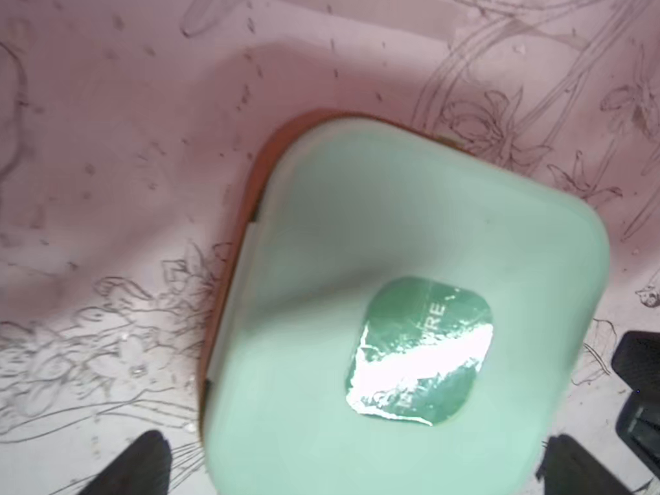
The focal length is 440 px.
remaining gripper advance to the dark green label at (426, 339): 0.03 m.
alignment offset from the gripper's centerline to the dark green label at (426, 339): Right 0.02 m / up 0.00 m.
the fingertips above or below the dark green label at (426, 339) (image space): Below.
